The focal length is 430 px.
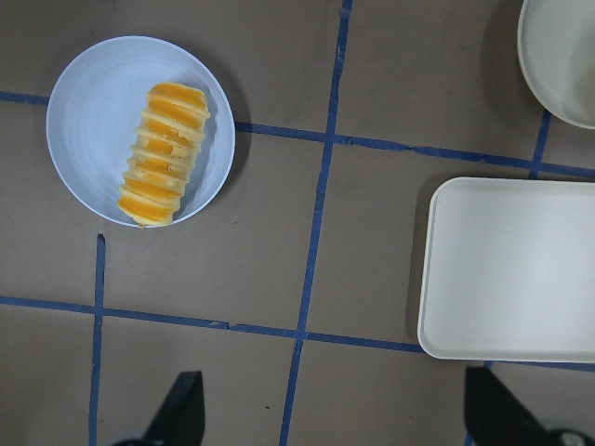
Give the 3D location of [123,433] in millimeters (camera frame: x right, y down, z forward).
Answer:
(-227, 271, 554)

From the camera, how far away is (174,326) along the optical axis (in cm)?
52.6

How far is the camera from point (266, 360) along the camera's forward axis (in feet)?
1.755

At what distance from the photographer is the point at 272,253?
20.01 inches

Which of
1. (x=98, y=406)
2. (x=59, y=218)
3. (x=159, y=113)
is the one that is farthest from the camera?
(x=98, y=406)

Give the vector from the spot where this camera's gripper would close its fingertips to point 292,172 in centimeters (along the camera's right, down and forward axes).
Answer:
(-2.0, -11.5, 33.0)

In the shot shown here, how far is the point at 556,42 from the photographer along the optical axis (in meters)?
0.456

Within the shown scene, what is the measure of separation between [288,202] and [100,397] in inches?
13.55

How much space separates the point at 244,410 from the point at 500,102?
18.76 inches

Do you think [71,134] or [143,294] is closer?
[71,134]

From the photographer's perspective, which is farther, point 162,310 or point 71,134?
point 162,310

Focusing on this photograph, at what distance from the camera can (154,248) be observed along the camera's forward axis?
0.507 m

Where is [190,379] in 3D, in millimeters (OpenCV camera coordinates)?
(-35, 50, 137)

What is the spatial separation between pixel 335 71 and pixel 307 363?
347mm

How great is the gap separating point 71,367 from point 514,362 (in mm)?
551

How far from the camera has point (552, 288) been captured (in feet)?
1.694

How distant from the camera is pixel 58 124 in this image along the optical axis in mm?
460

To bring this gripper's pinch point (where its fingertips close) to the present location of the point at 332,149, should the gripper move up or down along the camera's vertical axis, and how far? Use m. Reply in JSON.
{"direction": "up", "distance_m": 0.141}

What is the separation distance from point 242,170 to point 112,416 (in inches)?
14.08

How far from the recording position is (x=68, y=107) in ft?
1.517

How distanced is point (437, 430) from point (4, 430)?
560 millimetres

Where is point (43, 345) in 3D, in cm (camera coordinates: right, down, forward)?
(-31.6, 15.1, 53.1)

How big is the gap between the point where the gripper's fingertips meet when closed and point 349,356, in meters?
0.391

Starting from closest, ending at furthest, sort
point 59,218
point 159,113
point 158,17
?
1. point 159,113
2. point 158,17
3. point 59,218

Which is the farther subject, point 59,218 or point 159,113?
point 59,218

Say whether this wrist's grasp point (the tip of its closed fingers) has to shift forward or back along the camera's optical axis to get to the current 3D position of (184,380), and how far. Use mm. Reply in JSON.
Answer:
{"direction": "back", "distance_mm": 21}

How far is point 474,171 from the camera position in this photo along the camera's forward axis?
1.609 feet
